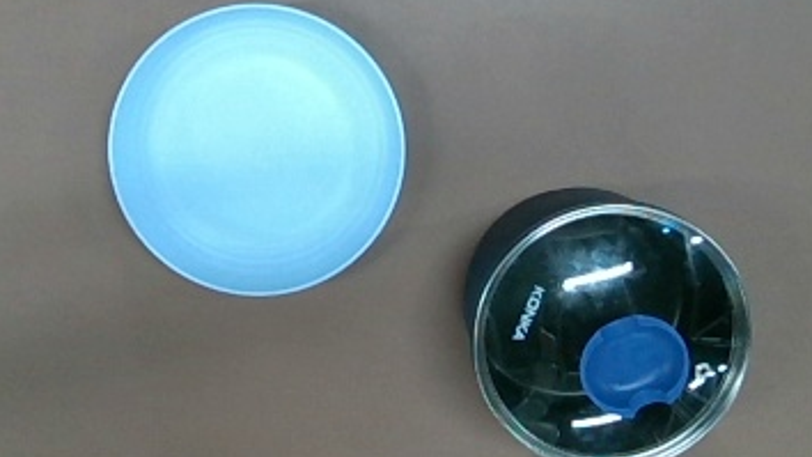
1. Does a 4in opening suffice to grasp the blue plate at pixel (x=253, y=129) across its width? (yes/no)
No
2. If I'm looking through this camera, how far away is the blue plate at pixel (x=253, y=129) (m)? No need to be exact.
0.61m
